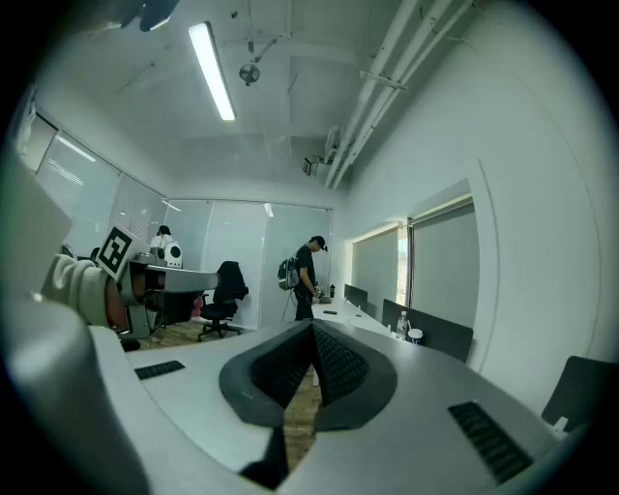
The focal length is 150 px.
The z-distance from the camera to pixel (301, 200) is 2.65 metres.
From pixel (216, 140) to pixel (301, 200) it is 2.51 metres.
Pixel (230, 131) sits 2.32 metres from the camera.
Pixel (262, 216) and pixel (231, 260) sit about 0.96 metres from each other.
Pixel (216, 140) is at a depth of 2.50 metres.
